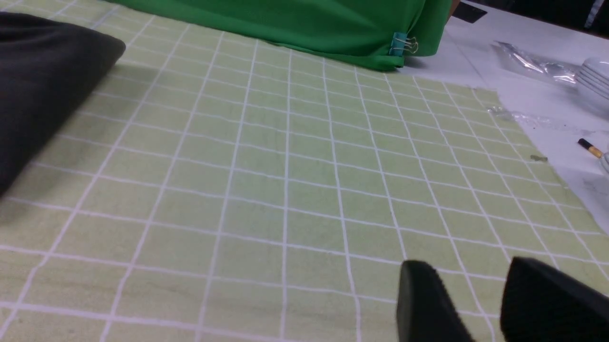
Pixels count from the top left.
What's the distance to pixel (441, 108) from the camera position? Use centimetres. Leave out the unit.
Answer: 54.4
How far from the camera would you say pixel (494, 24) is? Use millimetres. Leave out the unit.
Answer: 901
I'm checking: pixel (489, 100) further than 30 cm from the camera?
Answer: Yes.
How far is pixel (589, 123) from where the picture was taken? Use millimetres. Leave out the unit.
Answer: 598
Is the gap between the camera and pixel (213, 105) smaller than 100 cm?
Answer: Yes.
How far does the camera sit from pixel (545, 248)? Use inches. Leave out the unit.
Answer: 14.6
